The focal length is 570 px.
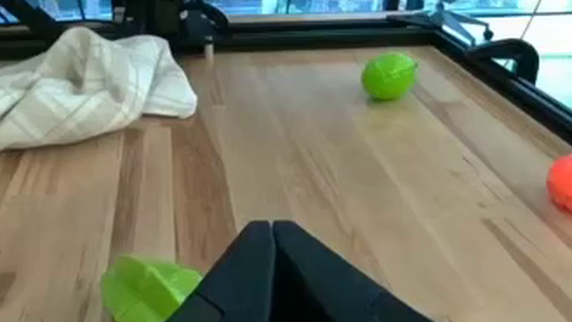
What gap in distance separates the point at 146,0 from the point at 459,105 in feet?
1.29

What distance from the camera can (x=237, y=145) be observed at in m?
0.51

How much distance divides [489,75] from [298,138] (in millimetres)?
283

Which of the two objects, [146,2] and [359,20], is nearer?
[146,2]

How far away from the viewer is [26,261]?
35.5 cm

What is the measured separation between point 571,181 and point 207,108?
330mm

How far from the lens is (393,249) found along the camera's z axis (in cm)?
39.3

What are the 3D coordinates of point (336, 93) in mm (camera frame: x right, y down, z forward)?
(54, -75, 634)

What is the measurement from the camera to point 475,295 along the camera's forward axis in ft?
1.17

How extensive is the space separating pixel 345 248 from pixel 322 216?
0.04 m

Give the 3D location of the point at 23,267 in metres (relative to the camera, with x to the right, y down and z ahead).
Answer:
(-0.170, 0.069, 0.350)

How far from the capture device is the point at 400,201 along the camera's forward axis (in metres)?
0.45

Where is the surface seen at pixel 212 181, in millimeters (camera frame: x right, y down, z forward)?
(-60, 17, 457)

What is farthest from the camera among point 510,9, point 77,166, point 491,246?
point 510,9

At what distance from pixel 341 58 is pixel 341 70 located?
4.6 cm

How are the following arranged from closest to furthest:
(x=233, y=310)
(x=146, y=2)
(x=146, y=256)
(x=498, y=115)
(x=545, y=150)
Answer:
(x=233, y=310) → (x=146, y=256) → (x=545, y=150) → (x=498, y=115) → (x=146, y=2)

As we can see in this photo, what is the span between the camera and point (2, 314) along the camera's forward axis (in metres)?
0.31

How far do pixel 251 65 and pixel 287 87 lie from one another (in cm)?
8.9

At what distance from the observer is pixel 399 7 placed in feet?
9.32

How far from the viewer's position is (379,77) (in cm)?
59.9

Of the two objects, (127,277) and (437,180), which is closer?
(127,277)

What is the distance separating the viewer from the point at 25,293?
330 millimetres

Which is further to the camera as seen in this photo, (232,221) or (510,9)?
(510,9)
